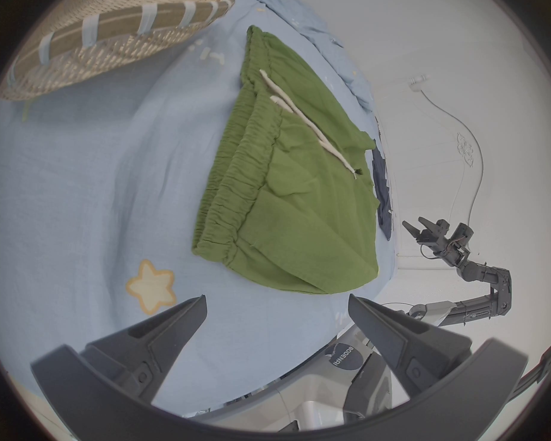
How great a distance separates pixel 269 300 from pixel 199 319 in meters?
0.089

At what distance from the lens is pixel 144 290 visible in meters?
0.081

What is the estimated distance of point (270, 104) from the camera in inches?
5.13

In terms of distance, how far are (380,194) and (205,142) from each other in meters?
0.656

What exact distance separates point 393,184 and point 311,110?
94.5 cm

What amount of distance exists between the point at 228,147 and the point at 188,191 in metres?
0.051

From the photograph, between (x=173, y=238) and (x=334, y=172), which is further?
(x=334, y=172)

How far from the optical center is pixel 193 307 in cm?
7.2

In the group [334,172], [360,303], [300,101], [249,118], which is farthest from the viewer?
[334,172]

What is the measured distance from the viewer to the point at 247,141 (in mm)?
116

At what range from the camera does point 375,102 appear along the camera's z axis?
0.935 m

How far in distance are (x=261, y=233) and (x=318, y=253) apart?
0.071m

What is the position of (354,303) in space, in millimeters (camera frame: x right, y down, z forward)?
(50, 52, 83)

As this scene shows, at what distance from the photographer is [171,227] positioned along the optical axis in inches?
4.00

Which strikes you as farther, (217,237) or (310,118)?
(310,118)

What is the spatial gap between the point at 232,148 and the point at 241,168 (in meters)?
0.028

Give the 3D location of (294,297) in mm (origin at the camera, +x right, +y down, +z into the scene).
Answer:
(23, 95, 177)

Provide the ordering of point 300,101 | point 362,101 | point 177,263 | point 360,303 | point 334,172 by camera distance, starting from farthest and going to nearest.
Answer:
point 362,101 > point 334,172 > point 300,101 > point 177,263 > point 360,303

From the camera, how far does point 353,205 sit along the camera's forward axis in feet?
0.906

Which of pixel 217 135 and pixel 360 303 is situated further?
pixel 217 135

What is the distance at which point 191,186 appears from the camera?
114mm

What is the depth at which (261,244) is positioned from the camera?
129 mm

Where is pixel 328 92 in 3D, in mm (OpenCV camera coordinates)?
(87, -213, 204)
